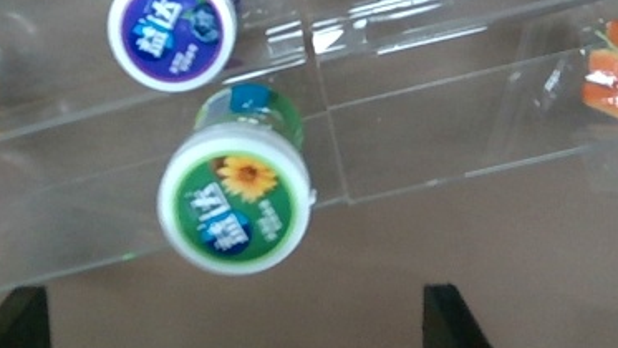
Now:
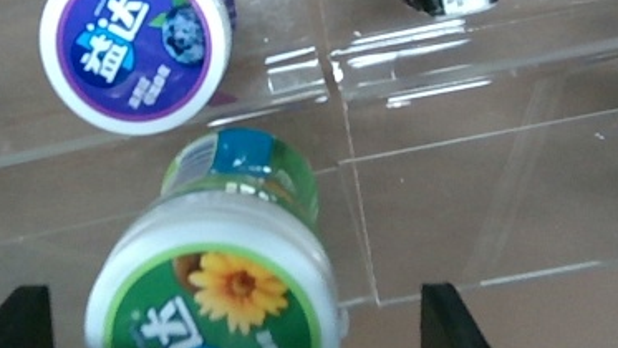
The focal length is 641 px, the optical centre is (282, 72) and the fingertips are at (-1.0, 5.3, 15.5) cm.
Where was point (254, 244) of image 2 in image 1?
[256, 150]
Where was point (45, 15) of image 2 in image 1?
[111, 14]
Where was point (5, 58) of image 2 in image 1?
[69, 41]
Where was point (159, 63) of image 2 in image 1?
[189, 43]
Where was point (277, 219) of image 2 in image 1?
[269, 136]
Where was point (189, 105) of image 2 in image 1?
[211, 69]
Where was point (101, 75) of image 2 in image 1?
[150, 52]
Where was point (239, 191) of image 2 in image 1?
[247, 122]
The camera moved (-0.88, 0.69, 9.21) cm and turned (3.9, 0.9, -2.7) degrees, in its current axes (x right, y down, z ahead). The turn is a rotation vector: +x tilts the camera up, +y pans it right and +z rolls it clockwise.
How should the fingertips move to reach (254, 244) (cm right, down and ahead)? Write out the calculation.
In image 1: (256, 150)
Lens distortion: small
Corrected for the turn = (256, 150) rotated by (-3.9, -0.9, 2.7) degrees = (241, 193)
Disparity in y = 193 - 244 = -51 px
Pixels from centre = 193 - 72 = 121 px
Depth = (focal length × move down - pixels from centre × move ahead) / disparity = (641 × 0.69 - 121 × 9.21) / (-51) = (442.29 - 1114.41) / (-51) = -672.12 / (-51) = 13.2 cm
Right of the camera = (x - centre x) × depth / focal length = (254 - 282) × 13.2 / 641 = -0.6 cm
Down from the camera = (y - centre y) × depth / focal length = (244 - 72) × 13.2 / 641 = 3.5 cm
From the fingertips = (right, down, depth) - fingertips = (-0.6, 3.5, 13.2) - (-1.0, 5.3, 15.5) = (0.4, -1.8, -2.3) cm
Between the fingers? no
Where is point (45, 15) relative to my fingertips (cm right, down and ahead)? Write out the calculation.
In image 1: (111, 14)
Lens distortion: small
Corrected for the turn = (111, 14) rotated by (-3.9, -0.9, 2.7) degrees = (103, 49)
Disparity in x = 103 - 45 = 58 px
Pixels from centre = 103 - 282 = -179 px
Depth = (focal length × move right - pixels from centre × move ahead) / disparity = (641 × (-0.88) - (-179) × 9.21) / 58 = (-564.08 - (-1648.59)) / 58 = 1084.51 / 58 = 18.7 cm
Right of the camera = (x - centre x) × depth / focal length = (45 - 282) × 18.7 / 641 = -6.9 cm
Down from the camera = (y - centre y) × depth / focal length = (15 - 72) × 18.7 / 641 = -1.7 cm
From the fingertips = (right, down, depth) - fingertips = (-6.9, -1.7, 18.7) - (-1.0, 5.3, 15.5) = (-5.9, -7.0, 3.2) cm
Between the fingers? no
